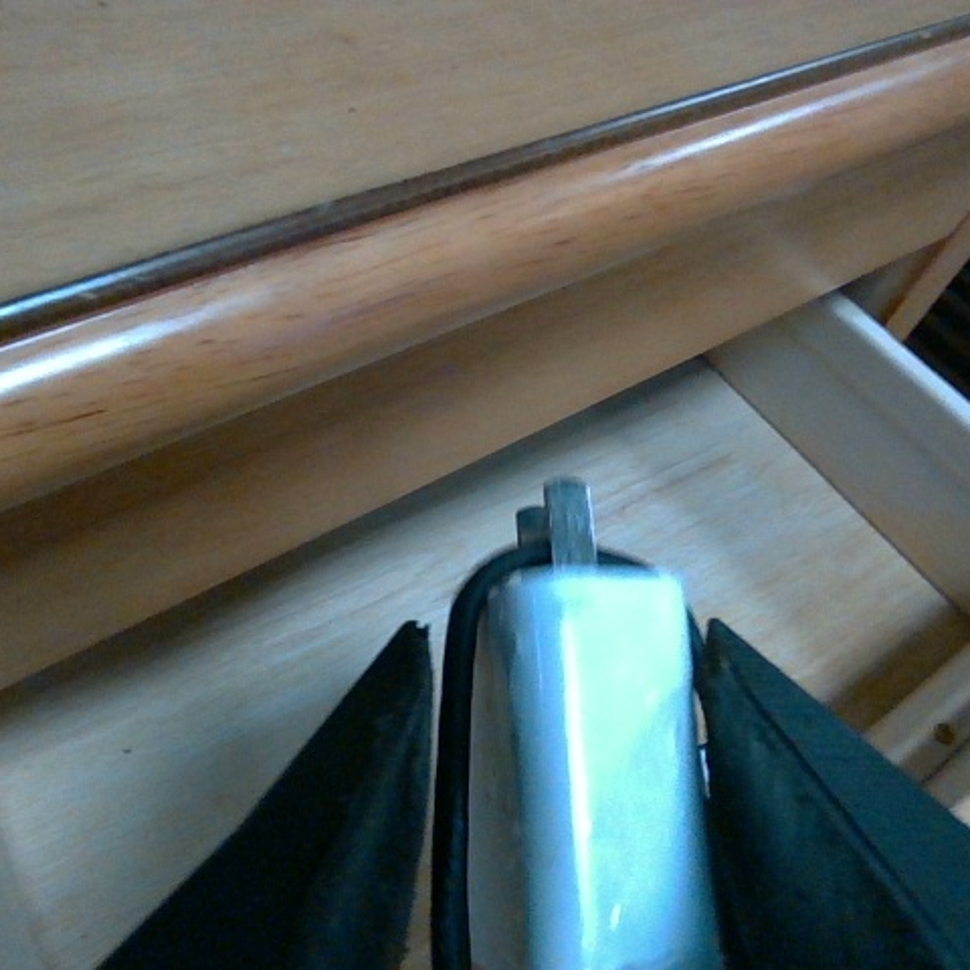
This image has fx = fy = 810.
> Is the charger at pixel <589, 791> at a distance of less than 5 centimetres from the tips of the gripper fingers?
yep
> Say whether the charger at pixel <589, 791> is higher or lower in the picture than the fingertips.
lower
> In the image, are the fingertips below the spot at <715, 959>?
nope
